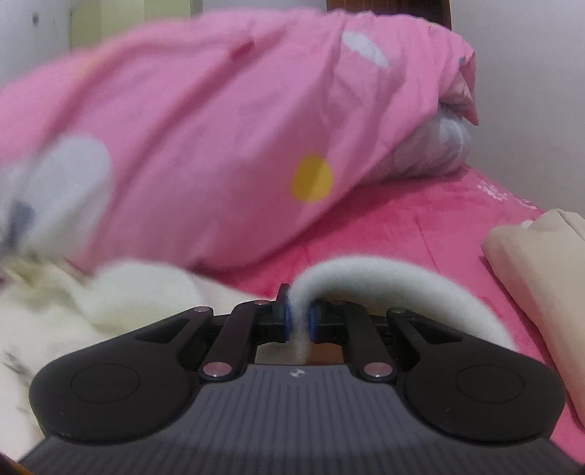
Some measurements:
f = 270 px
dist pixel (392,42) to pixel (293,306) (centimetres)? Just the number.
43.6
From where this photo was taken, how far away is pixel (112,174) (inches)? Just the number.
7.1
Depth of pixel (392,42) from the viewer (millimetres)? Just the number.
344
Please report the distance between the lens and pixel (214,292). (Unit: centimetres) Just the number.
19.1
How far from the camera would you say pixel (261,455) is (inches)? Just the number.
1.3
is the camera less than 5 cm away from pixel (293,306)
no
